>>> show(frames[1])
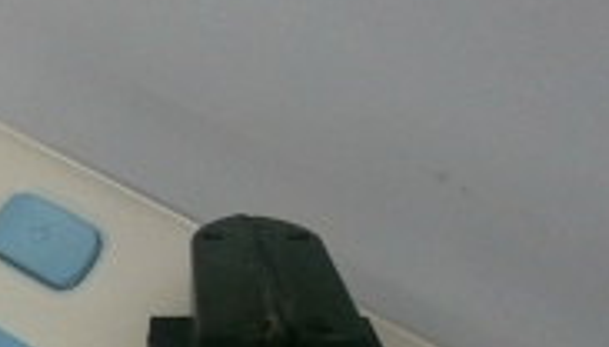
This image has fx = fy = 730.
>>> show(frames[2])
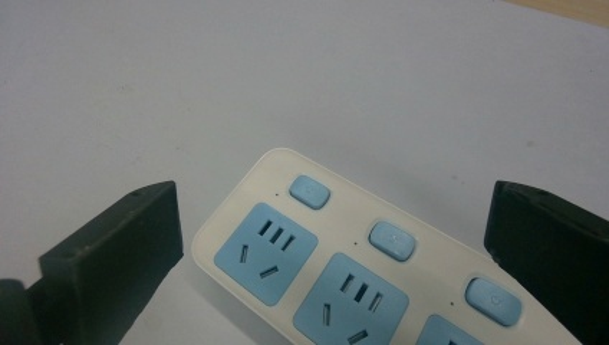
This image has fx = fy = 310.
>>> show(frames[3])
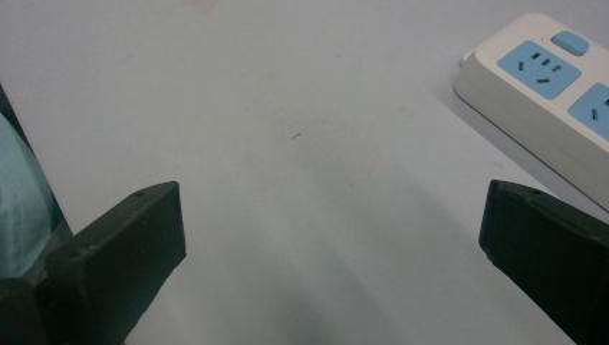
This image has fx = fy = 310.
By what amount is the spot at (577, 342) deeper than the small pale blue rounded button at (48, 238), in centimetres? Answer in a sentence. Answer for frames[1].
The extra depth of the spot at (577, 342) over the small pale blue rounded button at (48, 238) is 4 cm.
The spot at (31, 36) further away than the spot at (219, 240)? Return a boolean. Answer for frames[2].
True
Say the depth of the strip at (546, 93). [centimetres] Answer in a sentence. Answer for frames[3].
The camera's distance to the strip at (546, 93) comes out to 16 cm.
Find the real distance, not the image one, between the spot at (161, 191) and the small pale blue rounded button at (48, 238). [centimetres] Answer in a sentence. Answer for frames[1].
The direct distance between the spot at (161, 191) and the small pale blue rounded button at (48, 238) works out to 4 cm.
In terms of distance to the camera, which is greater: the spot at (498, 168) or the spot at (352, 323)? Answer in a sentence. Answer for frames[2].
From the camera's viewpoint, the farther of the spot at (498, 168) and the spot at (352, 323) is the spot at (498, 168).
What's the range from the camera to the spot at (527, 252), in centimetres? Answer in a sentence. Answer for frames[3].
The spot at (527, 252) appears at a camera distance of 8 cm.
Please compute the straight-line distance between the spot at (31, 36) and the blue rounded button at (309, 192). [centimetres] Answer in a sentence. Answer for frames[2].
The distance separating the spot at (31, 36) and the blue rounded button at (309, 192) is roughly 32 cm.
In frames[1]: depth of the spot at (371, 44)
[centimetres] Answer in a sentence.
Relative to the camera, the spot at (371, 44) sits at a depth of 18 cm.
